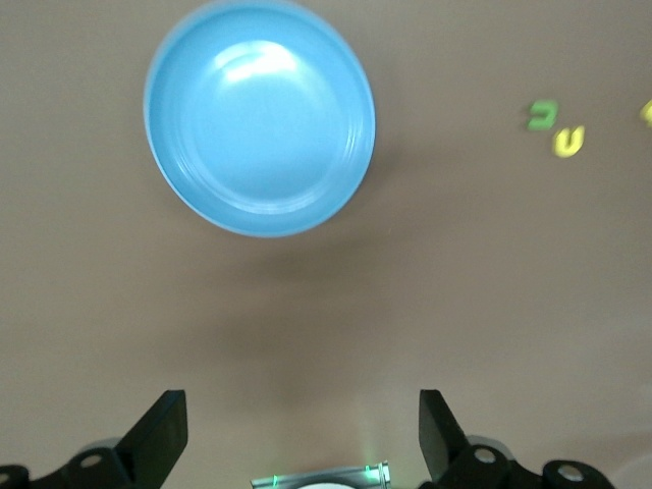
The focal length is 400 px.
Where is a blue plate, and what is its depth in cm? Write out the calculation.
Pixel: (261, 119)
Opposite edges: (145, 118), (374, 118)
Apparent size = 374 - 145 = 229 px
True size ≈ 19.6 cm
Distance from the camera = focal length × true size / apparent size = 400 × 19.6 / 229 = 34.2 cm
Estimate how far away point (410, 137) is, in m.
0.376
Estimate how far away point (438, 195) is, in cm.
39.9
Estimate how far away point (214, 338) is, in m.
0.452
